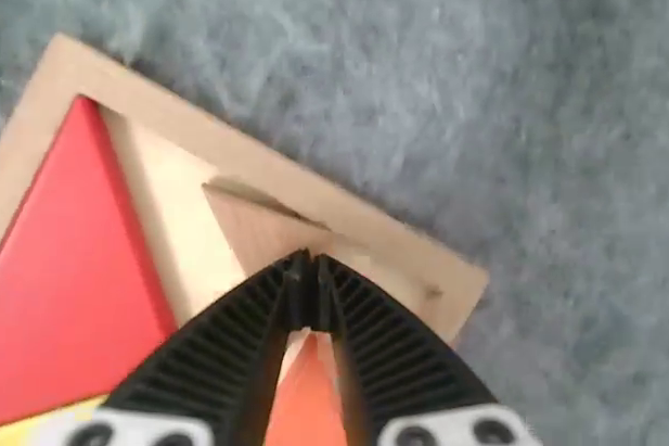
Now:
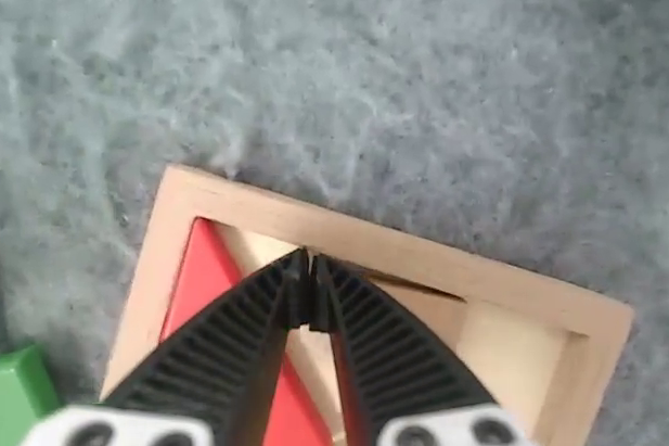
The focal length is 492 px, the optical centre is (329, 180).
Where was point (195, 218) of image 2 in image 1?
[77, 96]
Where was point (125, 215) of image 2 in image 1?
[2, 79]
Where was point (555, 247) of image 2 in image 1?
[434, 208]
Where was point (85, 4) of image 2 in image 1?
out of view
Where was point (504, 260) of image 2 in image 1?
[385, 211]
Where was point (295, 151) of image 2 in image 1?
[201, 55]
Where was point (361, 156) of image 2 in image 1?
[268, 78]
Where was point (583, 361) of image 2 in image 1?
[435, 317]
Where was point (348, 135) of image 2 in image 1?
[259, 53]
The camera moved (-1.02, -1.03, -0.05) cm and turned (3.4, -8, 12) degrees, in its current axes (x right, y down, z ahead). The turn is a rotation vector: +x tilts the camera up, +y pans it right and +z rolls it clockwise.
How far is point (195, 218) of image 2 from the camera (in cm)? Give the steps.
Match in image 1: (77, 96)
Lens distortion: small
With the camera's turn undone = (77, 96) rotated by (-3.4, 8, -12) degrees = (151, 173)
Disparity in y = 173 - 218 = -45 px
Pixels from centre = 173 - 180 = -7 px
Depth = (focal length * move down - pixels from centre * move ahead) / disparity = (492 * (-1.03) - (-7) * (-0.05)) / (-45) = (-506.76 - 0.35) / (-45) = -507.11 / (-45) = 11.3 cm
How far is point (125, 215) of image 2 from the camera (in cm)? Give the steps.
Match in image 1: (2, 79)
Lens distortion: small
With the camera's turn undone = (2, 79) rotated by (-3.4, 8, -12) degrees = (85, 173)
Disparity in y = 173 - 215 = -42 px
Pixels from centre = 173 - 180 = -7 px
Depth = (focal length * move down - pixels from centre * move ahead) / disparity = (492 * (-1.03) - (-7) * (-0.05)) / (-42) = (-506.76 - 0.35) / (-42) = -507.11 / (-42) = 12.1 cm
